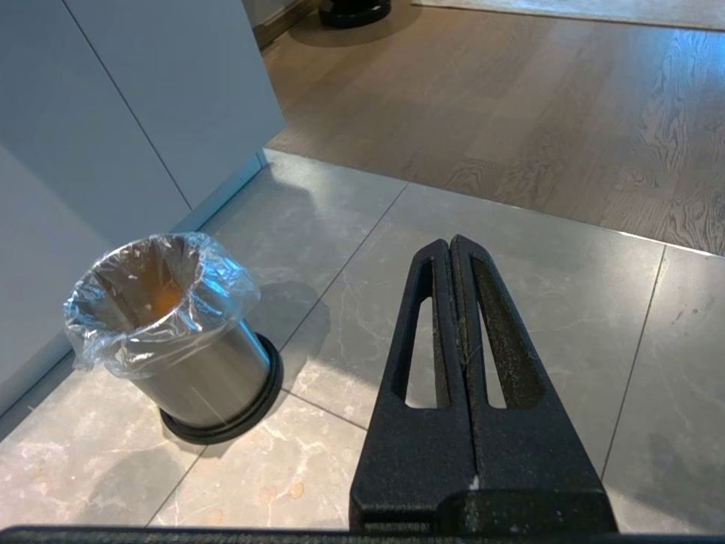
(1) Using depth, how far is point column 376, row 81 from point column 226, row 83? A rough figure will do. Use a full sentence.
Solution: The estimated distance from point column 226, row 83 to point column 376, row 81 is 58 cm.
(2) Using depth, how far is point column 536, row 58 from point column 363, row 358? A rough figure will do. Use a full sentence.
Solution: The estimated distance from point column 363, row 358 to point column 536, row 58 is 111 cm.
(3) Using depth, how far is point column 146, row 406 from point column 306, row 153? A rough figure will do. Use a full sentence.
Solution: The estimated distance from point column 306, row 153 to point column 146, row 406 is 74 cm.
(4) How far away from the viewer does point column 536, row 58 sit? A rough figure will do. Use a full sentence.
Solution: The photo places point column 536, row 58 at a depth of 144 cm.
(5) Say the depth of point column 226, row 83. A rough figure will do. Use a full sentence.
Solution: Seen from the camera, point column 226, row 83 lies at a depth of 108 cm.
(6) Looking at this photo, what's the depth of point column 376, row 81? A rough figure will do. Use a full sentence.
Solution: From the lens, point column 376, row 81 is about 151 cm away.
